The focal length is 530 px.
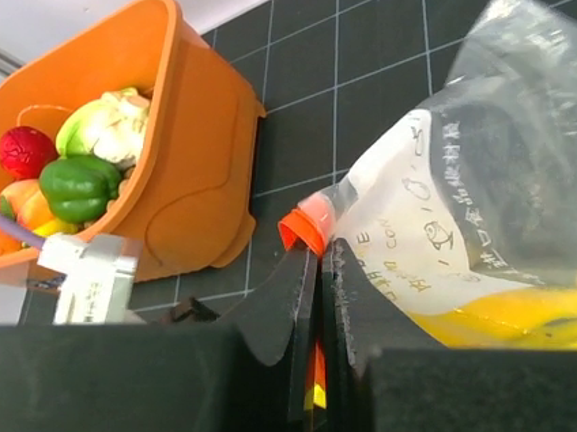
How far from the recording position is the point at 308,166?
55.9 cm

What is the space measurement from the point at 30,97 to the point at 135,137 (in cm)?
21.3

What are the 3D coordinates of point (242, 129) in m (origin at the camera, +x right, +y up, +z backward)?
(-0.048, 0.092, -0.568)

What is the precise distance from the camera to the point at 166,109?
47.0 centimetres

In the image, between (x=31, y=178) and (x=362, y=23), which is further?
(x=31, y=178)

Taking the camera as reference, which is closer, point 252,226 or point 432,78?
point 432,78

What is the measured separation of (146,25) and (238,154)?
0.18m

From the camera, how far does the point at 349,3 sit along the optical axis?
0.61 meters

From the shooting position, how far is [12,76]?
2.283 ft

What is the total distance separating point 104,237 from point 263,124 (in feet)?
1.27

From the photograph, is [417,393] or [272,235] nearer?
[417,393]

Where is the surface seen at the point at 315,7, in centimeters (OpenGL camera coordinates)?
(3.3, 25.9, -64.8)

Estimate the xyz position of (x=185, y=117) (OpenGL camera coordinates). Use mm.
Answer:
(-93, 90, -490)

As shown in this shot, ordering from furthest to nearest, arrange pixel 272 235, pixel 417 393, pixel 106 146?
pixel 106 146 → pixel 272 235 → pixel 417 393

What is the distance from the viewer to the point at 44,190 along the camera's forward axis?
0.61 m

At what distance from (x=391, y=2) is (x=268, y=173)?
0.23 metres

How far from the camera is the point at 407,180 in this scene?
0.18 metres

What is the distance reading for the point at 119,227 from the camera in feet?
1.50

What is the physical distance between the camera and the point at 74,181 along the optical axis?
0.59m

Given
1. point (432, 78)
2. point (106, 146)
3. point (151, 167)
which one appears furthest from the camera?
point (106, 146)

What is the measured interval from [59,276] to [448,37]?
1.563ft

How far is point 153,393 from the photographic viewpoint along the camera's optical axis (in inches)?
1.30

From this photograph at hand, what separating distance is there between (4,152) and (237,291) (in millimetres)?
349
